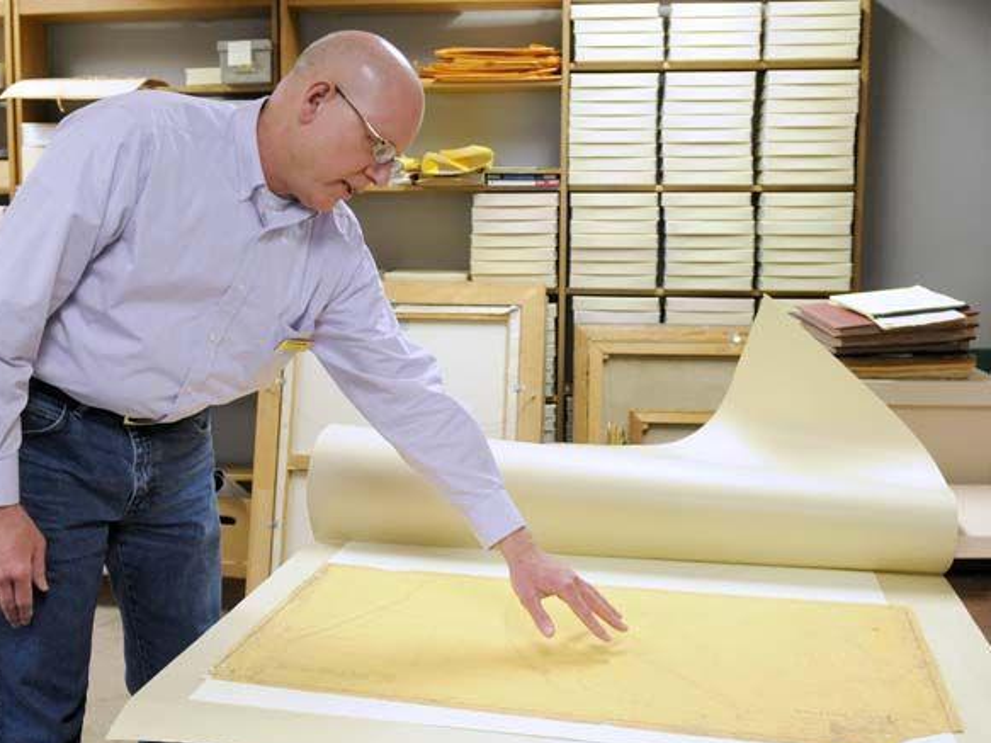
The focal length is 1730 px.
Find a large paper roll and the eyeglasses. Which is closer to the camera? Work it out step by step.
Large paper roll: pixel (692, 487), depth ~ 288.6 cm
Eyeglasses: pixel (376, 138), depth ~ 247.9 cm
Comparison: 247.9 < 288.6
Closer to the camera: eyeglasses
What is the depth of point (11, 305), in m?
2.407
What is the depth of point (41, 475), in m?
2.603
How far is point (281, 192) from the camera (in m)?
2.589
